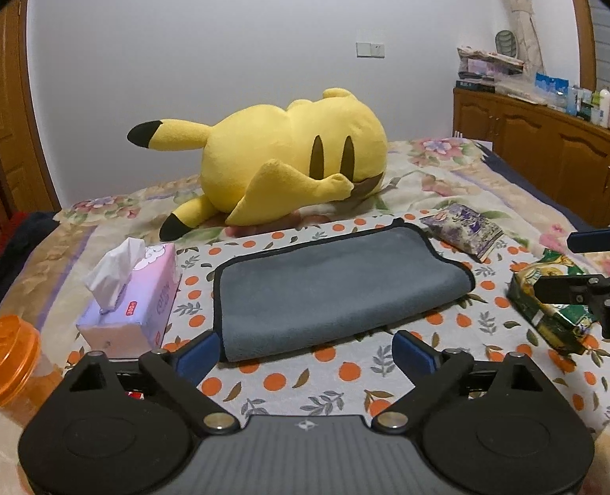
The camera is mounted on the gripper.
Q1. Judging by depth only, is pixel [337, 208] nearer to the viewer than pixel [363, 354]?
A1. No

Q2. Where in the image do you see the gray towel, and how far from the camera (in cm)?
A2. [328, 285], 34.4 cm

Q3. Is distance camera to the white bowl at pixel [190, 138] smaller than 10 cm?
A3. No white bowl in view

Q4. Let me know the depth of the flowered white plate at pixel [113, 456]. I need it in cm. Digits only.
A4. Not in view

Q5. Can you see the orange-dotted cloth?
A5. Yes

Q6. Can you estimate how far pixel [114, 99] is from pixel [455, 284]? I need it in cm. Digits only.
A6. 173.3

